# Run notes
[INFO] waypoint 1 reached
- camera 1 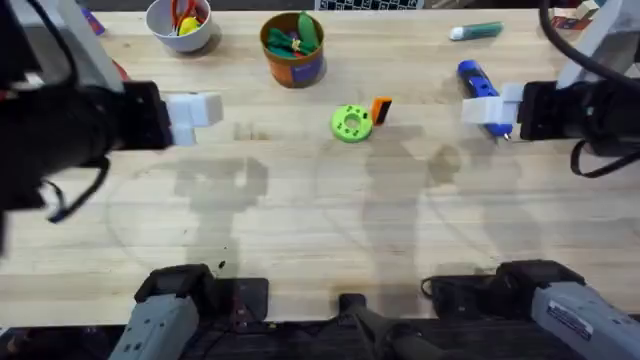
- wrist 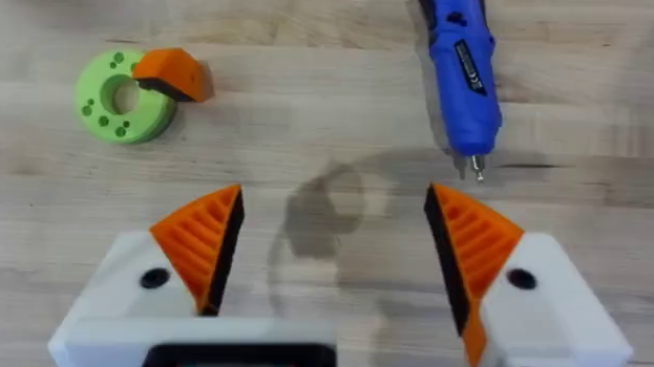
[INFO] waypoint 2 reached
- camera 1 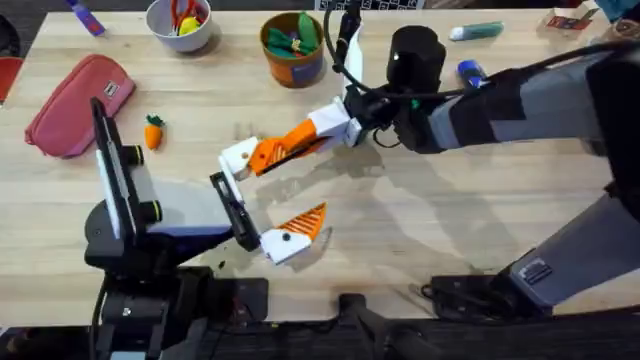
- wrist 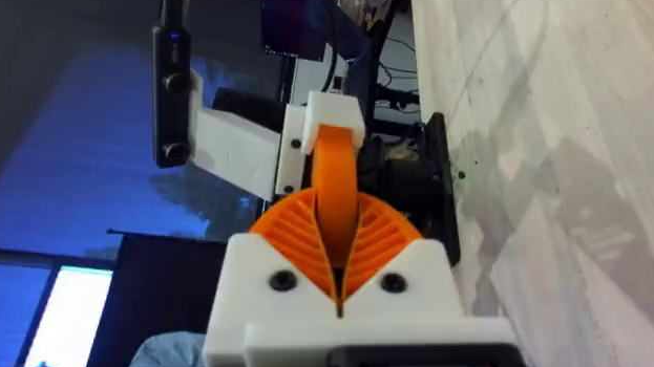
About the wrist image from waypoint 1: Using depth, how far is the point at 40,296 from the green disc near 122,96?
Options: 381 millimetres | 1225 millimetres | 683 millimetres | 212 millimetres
212 millimetres
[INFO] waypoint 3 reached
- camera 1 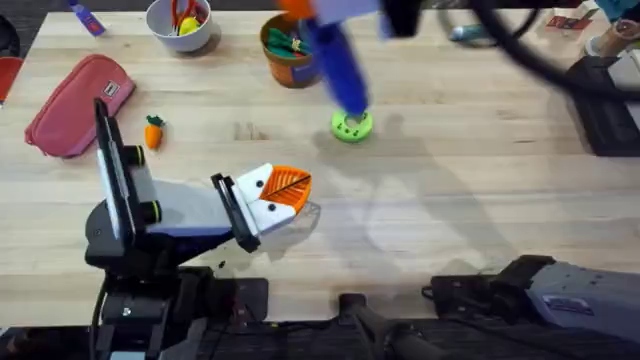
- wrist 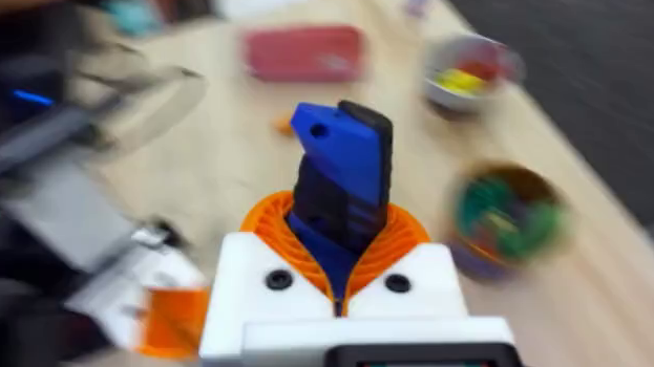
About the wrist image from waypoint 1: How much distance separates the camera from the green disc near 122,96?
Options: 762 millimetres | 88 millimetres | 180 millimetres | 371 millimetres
371 millimetres
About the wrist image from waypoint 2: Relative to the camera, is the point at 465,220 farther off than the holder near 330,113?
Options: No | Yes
Yes
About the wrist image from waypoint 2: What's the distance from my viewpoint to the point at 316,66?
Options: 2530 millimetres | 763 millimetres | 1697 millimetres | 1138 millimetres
2530 millimetres
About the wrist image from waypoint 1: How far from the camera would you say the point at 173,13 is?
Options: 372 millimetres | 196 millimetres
372 millimetres
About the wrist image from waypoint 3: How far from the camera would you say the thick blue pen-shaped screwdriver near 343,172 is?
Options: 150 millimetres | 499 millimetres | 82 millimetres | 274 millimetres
150 millimetres
